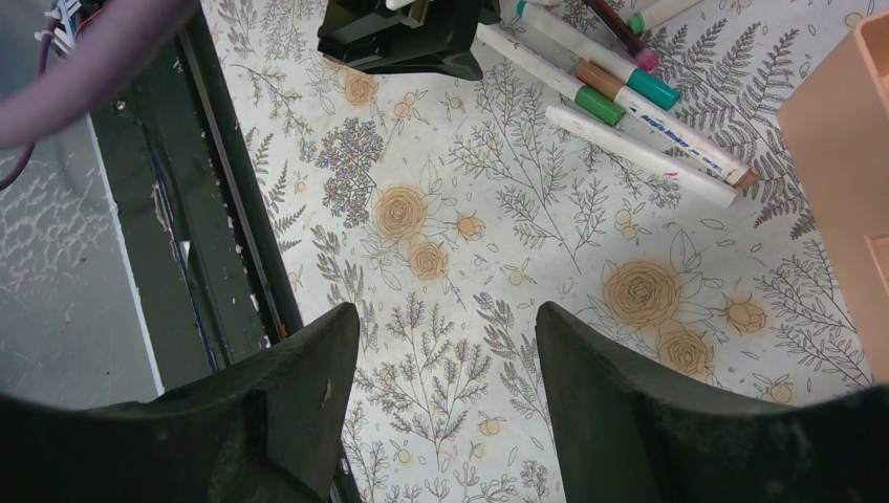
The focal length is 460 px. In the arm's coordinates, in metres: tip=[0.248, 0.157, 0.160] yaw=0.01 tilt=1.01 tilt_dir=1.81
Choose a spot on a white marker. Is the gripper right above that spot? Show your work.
White marker: pixel (619, 144)
Where the gripper would land: (529, 306)
Offset right in the picture ≈ 0.059 m
Offset up in the picture ≈ 0.098 m
Picture right, in the arm's axes = (cos(yaw), sin(yaw)) = (cos(0.01), sin(0.01)) = (1.000, 0.010)
Picture up, in the arm's axes = (-sin(yaw), cos(yaw)) = (-0.010, 1.000)
Move = offset right × picture right + offset up × picture up = 0.059 × (1.000, 0.010) + 0.098 × (-0.010, 1.000) = (0.058, 0.099) m
Goal = tip + move = (0.248, 0.157) + (0.058, 0.099) = (0.306, 0.256) m
Length of the move = √(0.058² + 0.099²) = 0.115 m
Lined up (within 0.02 m)? 0.115 ≥ 0.02, so no
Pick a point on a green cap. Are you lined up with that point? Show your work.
Green cap: pixel (590, 100)
Where the gripper would land: (529, 306)
Offset right in the picture ≈ 0.043 m
Offset up in the picture ≈ 0.129 m
Picture right, in the arm's axes = (cos(yaw), sin(yaw)) = (cos(0.01), sin(0.01)) = (1.000, 0.010)
Picture up, in the arm's axes = (-sin(yaw), cos(yaw)) = (-0.010, 1.000)
Move = offset right × picture right + offset up × picture up = 0.043 × (1.000, 0.010) + 0.129 × (-0.010, 1.000) = (0.042, 0.129) m
Goal = tip + move = (0.248, 0.157) + (0.042, 0.129) = (0.290, 0.286) m
Length of the move = √(0.042² + 0.129²) = 0.136 m
Lined up (within 0.02 m)? 0.136 ≥ 0.02, so no
